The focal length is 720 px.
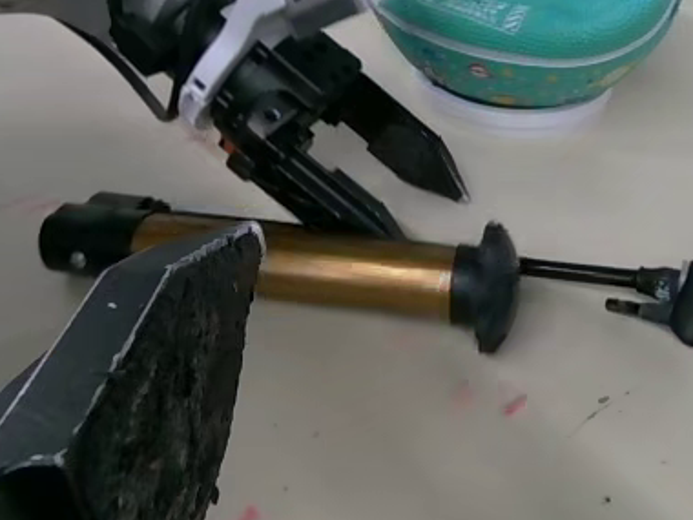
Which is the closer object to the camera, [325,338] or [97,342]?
[97,342]

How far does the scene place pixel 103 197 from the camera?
0.322 m

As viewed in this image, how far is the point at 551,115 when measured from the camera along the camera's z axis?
35.5 cm

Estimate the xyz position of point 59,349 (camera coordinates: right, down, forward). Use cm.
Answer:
(-2.6, 0.8, 7.0)

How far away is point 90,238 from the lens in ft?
0.978

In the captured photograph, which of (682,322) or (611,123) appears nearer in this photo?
(682,322)

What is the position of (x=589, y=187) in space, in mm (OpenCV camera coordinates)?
(115, -34, 325)

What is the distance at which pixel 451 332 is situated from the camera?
27.3cm

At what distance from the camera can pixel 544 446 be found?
23.5 centimetres

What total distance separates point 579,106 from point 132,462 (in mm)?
333

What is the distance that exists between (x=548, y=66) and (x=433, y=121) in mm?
83

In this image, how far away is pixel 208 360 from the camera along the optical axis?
0.284 ft

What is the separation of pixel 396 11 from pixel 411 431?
0.647 feet

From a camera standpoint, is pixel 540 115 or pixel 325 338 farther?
pixel 540 115

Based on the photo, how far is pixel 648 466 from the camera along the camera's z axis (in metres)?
0.224

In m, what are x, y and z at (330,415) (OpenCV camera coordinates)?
(-0.004, 0.052, 0.251)

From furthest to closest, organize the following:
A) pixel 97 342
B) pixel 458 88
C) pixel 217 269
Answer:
pixel 458 88 → pixel 217 269 → pixel 97 342

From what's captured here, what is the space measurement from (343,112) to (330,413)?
0.462 ft

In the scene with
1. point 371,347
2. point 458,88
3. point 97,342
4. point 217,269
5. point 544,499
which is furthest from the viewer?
point 458,88

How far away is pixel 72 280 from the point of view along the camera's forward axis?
0.310 m

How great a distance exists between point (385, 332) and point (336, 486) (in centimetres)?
6.4

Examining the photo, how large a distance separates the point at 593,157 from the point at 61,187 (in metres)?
0.259

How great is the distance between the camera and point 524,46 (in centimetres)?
30.8
